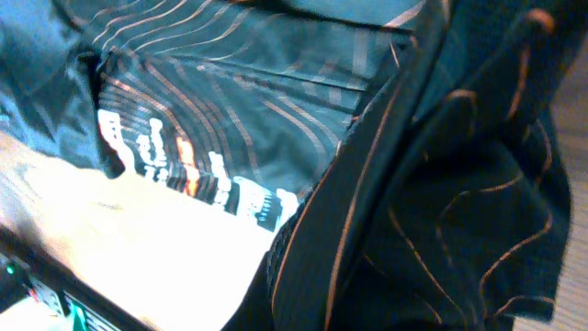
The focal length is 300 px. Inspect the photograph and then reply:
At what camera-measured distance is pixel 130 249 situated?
0.348m

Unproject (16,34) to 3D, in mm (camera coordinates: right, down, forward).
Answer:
(-228, -107, 245)

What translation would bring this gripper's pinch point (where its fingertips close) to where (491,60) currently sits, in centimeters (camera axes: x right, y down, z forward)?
(8.4, -7.8, 2.8)

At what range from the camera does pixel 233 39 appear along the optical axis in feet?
0.590

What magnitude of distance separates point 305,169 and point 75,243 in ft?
1.284

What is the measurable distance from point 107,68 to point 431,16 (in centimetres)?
21.9

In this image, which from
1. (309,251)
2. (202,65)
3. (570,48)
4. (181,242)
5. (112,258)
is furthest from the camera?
(112,258)

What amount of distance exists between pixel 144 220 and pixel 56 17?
0.631ft

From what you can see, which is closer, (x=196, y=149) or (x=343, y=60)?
(x=343, y=60)

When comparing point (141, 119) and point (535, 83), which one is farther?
point (141, 119)

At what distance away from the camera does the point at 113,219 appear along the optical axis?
1.112 ft

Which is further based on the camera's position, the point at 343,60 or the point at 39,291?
the point at 39,291

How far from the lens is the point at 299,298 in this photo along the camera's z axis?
0.064 meters

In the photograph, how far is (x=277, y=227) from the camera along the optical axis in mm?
229

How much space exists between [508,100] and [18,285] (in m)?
0.670

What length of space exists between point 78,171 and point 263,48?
28.4 cm

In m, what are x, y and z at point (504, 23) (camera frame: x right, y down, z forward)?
(0.089, -0.058, 0.123)

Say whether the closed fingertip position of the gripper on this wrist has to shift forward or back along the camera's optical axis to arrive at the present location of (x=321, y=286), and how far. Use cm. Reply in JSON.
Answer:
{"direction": "back", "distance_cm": 2.6}

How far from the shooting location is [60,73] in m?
0.242

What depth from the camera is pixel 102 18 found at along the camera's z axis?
0.676 feet

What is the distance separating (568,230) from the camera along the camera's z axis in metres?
0.146

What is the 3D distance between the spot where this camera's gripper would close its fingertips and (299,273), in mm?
21

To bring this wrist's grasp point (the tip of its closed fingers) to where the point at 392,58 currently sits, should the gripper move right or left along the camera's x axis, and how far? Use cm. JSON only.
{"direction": "right", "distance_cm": 5.1}

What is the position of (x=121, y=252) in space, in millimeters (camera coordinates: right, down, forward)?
(-207, 108, 362)

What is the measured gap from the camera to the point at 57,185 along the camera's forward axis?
0.369 meters

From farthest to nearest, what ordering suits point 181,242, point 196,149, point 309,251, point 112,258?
point 112,258, point 181,242, point 196,149, point 309,251

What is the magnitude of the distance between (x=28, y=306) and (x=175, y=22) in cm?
54.6
